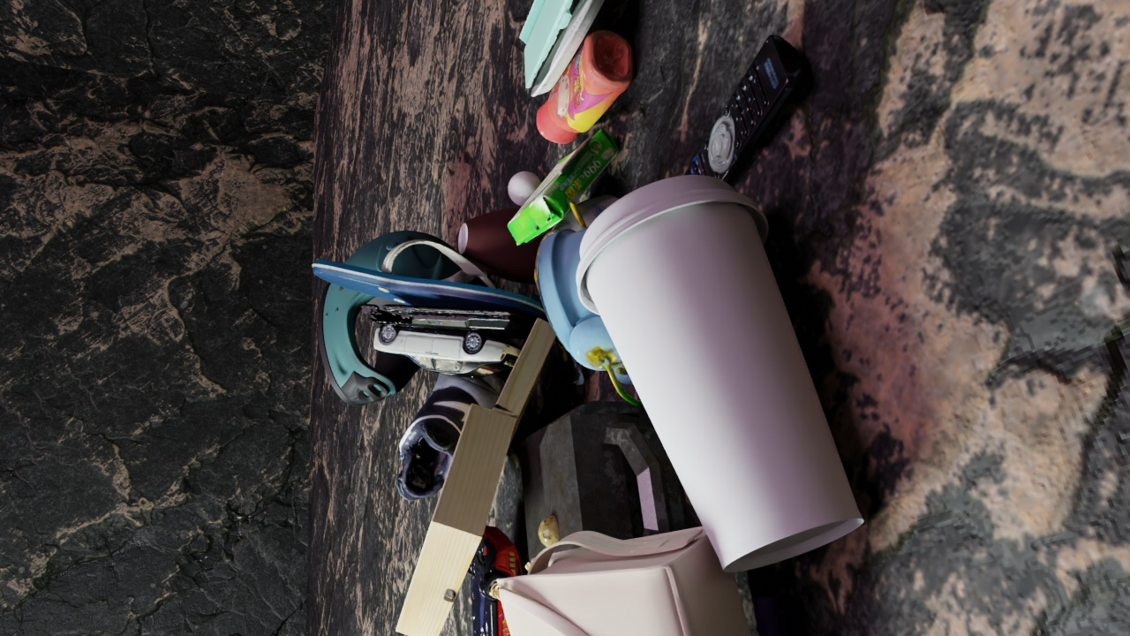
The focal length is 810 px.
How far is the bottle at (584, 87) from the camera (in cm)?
79.4
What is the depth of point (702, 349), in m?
0.432
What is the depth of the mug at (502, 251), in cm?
93.5
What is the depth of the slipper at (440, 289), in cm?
93.5
